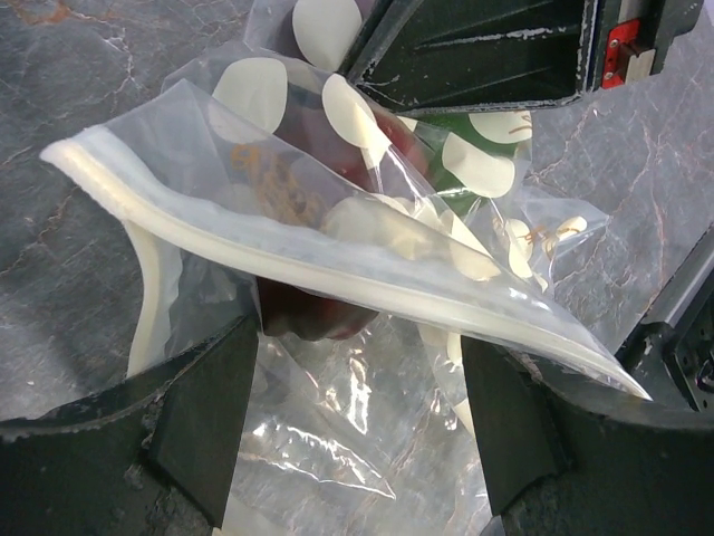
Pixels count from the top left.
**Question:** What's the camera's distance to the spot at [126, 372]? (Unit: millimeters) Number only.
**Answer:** 156

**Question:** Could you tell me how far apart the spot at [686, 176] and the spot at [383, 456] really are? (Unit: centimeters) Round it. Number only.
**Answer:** 39

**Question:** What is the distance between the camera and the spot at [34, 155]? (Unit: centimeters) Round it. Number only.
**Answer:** 15

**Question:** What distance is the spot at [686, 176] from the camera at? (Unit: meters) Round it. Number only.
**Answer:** 0.40

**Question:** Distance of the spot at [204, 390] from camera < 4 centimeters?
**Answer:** Nope

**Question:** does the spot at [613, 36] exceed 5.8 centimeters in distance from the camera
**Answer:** Yep

